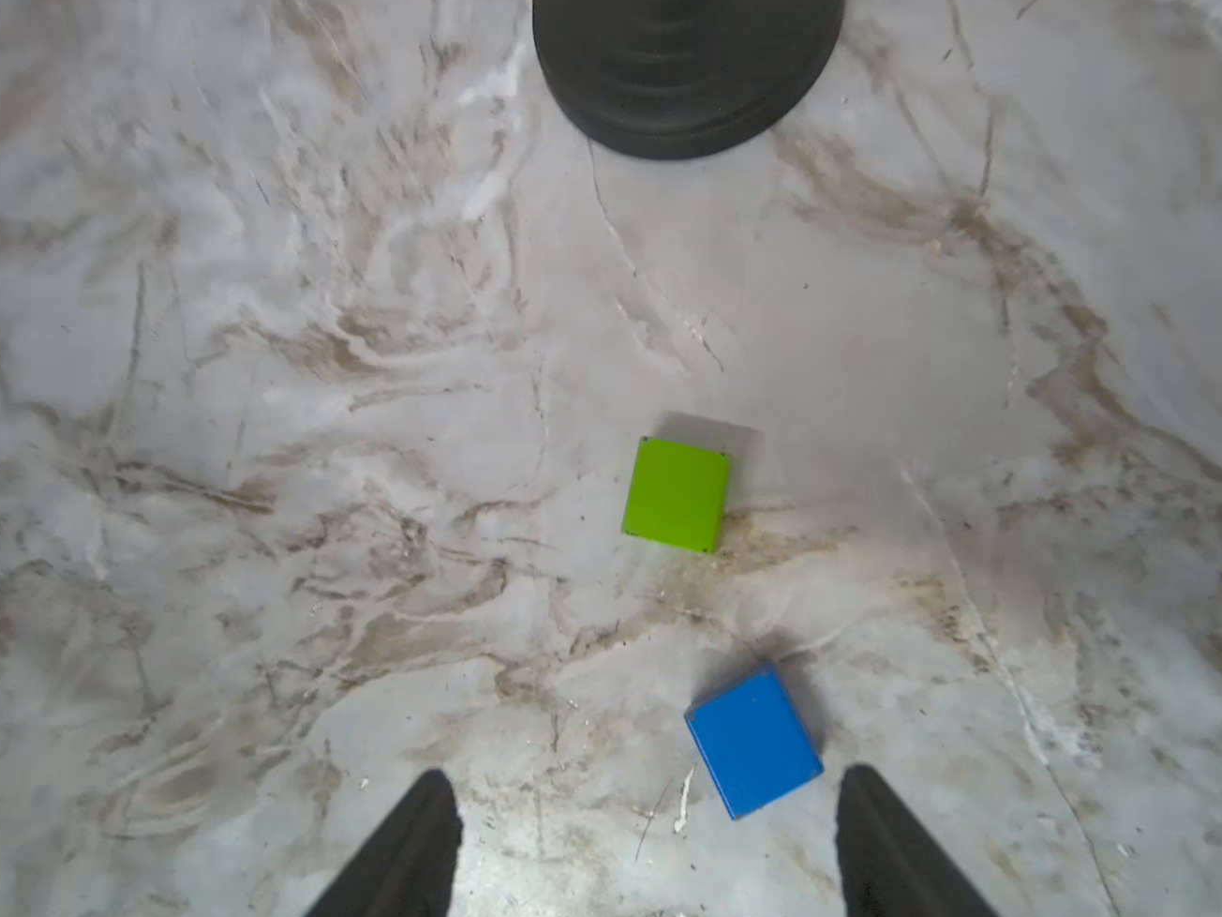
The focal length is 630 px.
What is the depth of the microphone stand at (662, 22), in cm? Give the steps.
Real span ~ 11.1 cm
Endpoints: (532, 22), (842, 22)
Span in the image = 842 - 532 = 310 px
Depth = focal length * real span / span in the image = 630 * 11.1 / 310 = 22.6 cm
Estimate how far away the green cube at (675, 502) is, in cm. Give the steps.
Real span ~ 3.0 cm
Endpoints: (666, 544), (690, 445)
Span in the image = sqrt((690 - 666)**2 + (544 - 445)**2) = 102 px
Depth = focal length * real span / span in the image = 630 * 3.0 / 102 = 18.5 cm
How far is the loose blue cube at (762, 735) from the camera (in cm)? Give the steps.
Real span ~ 3.0 cm
Endpoints: (705, 764), (799, 718)
Span in the image = sqrt((799 - 705)**2 + (764 - 718)**2) = 105 px
Depth = focal length * real span / span in the image = 630 * 3.0 / 105 = 18.0 cm
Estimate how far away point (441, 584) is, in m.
0.223
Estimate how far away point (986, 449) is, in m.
0.194
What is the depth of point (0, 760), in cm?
24.9
